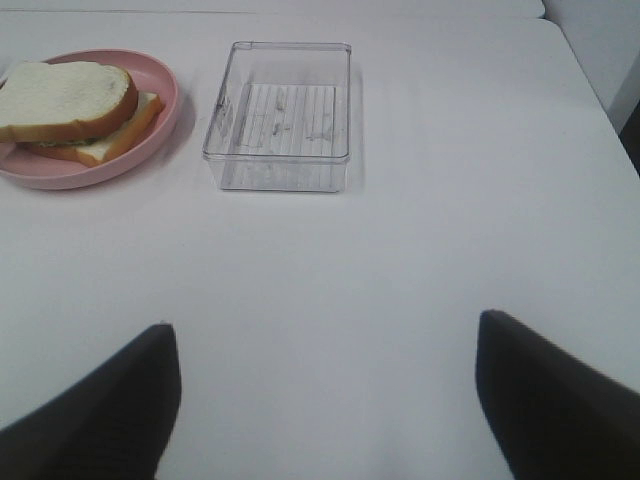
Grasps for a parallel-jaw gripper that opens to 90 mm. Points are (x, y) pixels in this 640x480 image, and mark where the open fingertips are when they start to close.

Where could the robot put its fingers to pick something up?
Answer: [[202, 117], [247, 115]]

